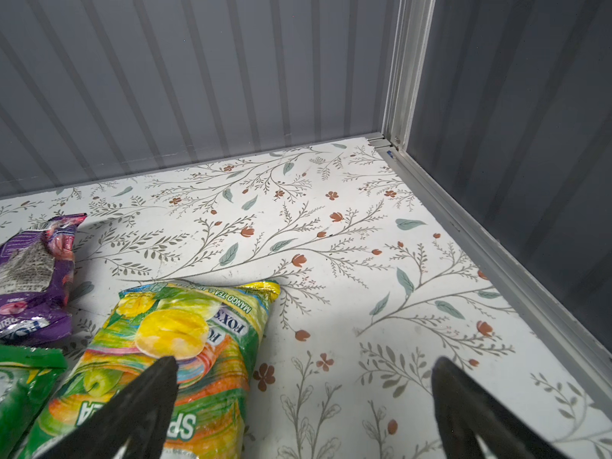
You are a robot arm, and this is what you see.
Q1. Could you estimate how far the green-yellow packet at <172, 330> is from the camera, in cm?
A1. The depth is 17.8 cm.

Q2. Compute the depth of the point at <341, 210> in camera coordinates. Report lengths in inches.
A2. About 12.5 in from the camera.

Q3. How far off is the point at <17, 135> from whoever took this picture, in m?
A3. I'd estimate 0.374 m.

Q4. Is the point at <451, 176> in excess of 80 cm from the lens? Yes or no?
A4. No

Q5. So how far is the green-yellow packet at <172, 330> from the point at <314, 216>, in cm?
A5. About 18.5 cm, straight-line.

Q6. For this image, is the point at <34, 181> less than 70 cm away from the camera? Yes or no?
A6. Yes

